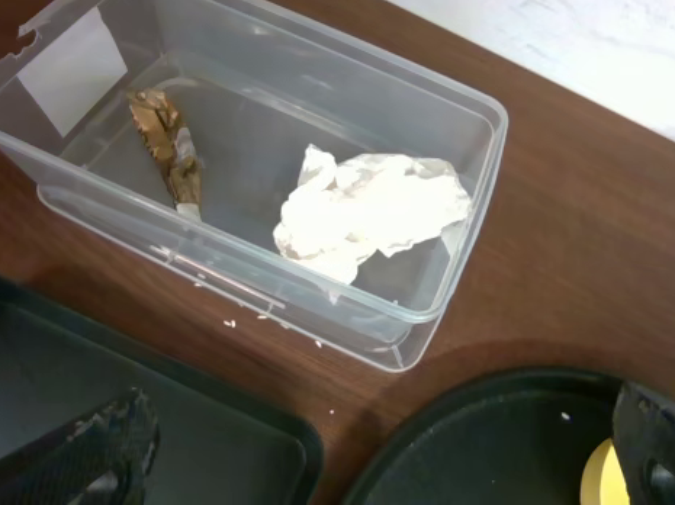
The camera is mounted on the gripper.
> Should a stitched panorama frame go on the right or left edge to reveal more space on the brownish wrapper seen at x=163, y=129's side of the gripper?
Left.
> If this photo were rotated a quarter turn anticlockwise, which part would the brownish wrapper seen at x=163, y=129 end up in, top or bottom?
Bottom.
